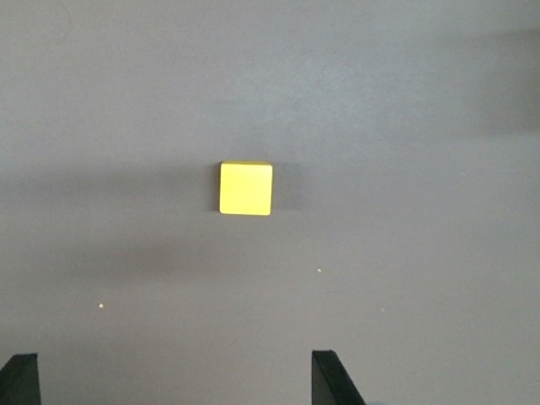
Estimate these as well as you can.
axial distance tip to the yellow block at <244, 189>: 294 millimeters
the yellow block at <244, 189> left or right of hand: right
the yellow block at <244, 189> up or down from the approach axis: up
